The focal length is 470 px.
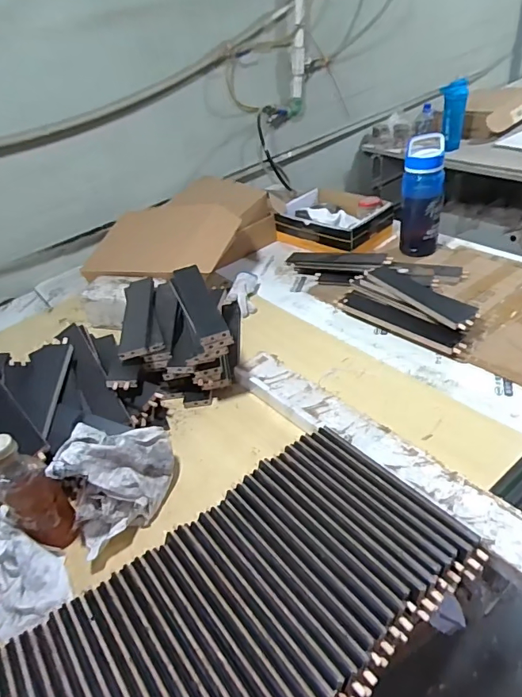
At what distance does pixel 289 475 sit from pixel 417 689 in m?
0.96

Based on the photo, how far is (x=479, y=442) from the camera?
0.76 meters

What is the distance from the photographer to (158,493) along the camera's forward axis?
73.6 centimetres

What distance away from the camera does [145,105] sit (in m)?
1.69

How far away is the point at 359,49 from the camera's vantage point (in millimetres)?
1994

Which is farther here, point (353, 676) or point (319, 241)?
point (319, 241)

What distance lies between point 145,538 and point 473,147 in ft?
6.20

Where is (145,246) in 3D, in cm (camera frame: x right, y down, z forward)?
(-33.4, -28.9, 139.9)

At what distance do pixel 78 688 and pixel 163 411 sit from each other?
488 millimetres

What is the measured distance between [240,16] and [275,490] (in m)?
1.63

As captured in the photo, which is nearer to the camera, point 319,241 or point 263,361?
point 263,361

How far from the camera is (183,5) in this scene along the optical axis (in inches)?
63.15

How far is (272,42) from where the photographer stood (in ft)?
5.50

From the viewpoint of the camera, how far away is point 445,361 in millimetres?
957

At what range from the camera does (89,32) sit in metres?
1.54

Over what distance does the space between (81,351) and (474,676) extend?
131.4cm

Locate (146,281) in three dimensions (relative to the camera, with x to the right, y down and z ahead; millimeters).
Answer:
(-259, -145, 1082)

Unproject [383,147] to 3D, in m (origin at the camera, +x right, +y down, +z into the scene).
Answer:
(0.536, -0.859, 2.112)

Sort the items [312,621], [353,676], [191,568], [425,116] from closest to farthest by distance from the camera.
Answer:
[353,676], [312,621], [191,568], [425,116]

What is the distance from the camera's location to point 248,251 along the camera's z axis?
1.46 m

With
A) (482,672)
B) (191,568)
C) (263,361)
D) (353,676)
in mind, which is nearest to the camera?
(353,676)

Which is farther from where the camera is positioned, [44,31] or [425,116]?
[425,116]

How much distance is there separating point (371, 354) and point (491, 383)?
0.792 ft
